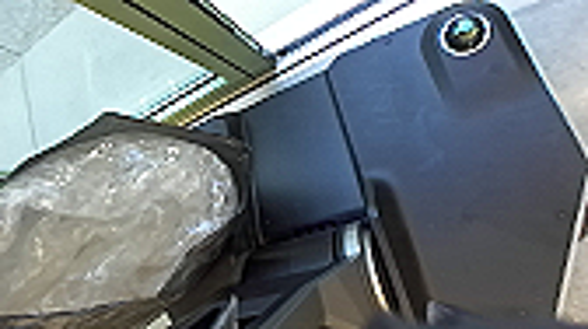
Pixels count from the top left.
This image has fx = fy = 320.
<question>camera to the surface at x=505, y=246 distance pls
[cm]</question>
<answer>Its depth is about 34.5 centimeters.</answer>
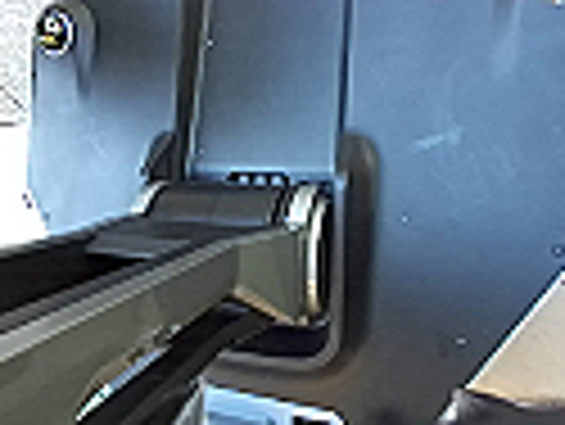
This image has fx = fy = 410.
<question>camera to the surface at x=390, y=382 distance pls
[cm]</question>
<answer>Its depth is about 37.2 centimeters.</answer>
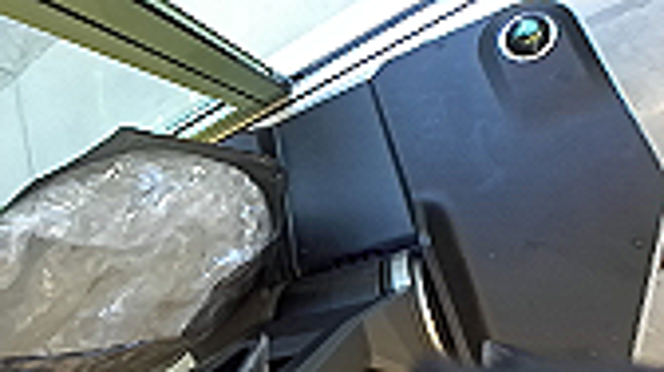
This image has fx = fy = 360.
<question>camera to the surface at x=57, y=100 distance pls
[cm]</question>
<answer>Its depth is about 118.2 centimeters.</answer>
